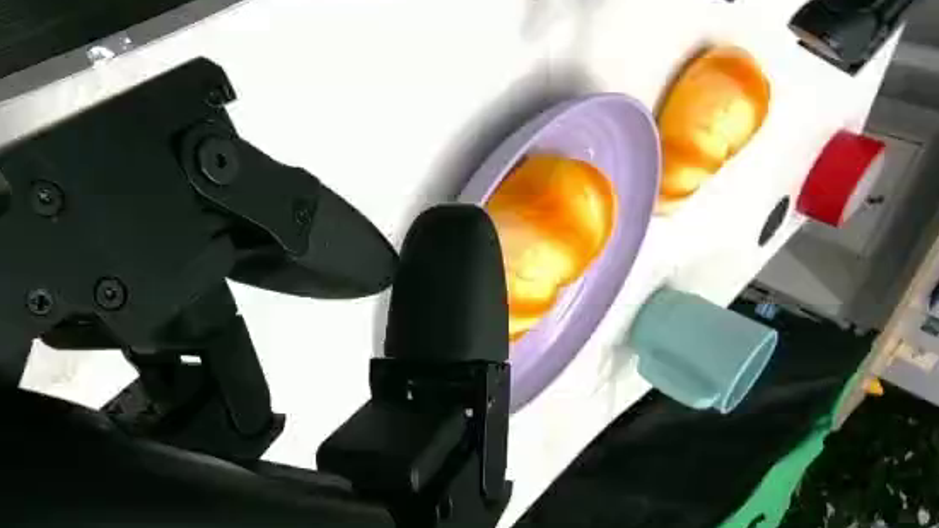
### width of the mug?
0.111 metres.

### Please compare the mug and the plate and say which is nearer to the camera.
The plate.

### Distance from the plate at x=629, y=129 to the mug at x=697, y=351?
0.234 metres.

